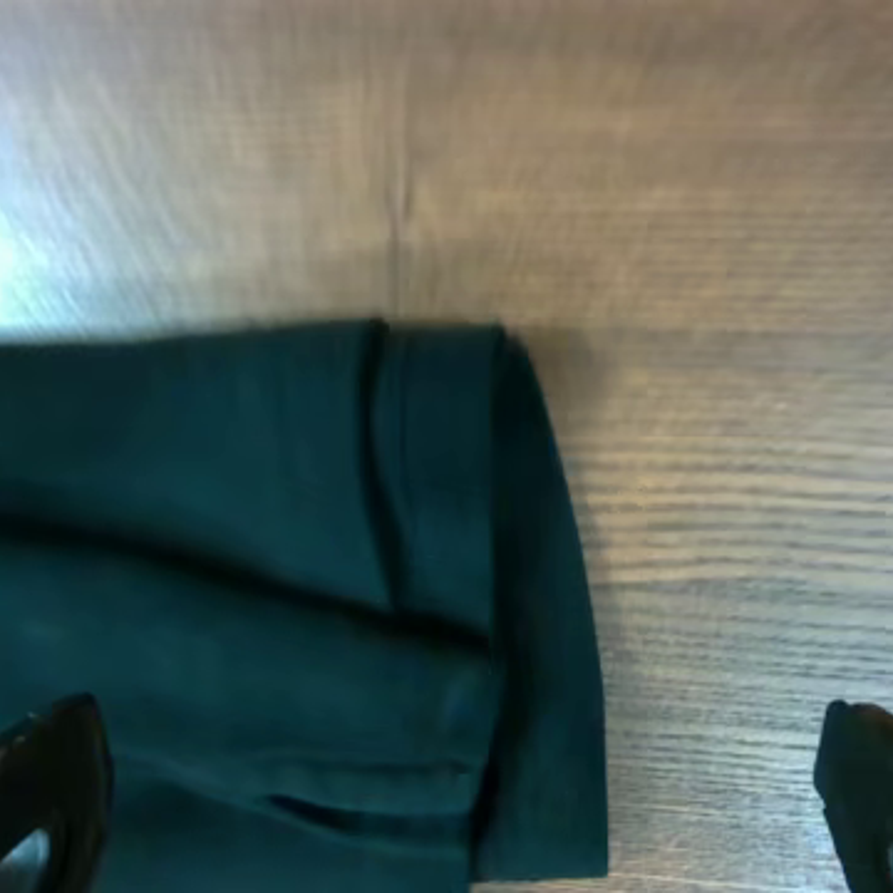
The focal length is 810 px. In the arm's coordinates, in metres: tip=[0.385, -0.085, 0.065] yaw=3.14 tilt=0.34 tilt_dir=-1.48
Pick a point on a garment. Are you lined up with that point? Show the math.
Garment: pixel (222, 529)
Spot straight below the gripper: (493, 584)
Error right in the picture ≈ -0.057 m
Error up in the picture ≈ 0.009 m
Picture right, in the arm's axes = (cos(yaw), sin(yaw)) = (cos(3.14), sin(3.14)) = (-1.000, 0.002)
Picture up, in the arm's axes = (-sin(yaw), cos(yaw)) = (-0.002, -1.000)
Move = error right · picture right + error up · picture up = -0.057 · (-1.000, 0.002) + 0.009 · (-0.002, -1.000) = (0.057, -0.009) m
Goal = tip + move = (0.385, -0.085) + (0.057, -0.009) = (0.442, -0.094) m
Length of the move = √(0.057² + (-0.009)²) = 0.058 m
Lined up (within 0.02 m)? 0.058 ≥ 0.02, so no
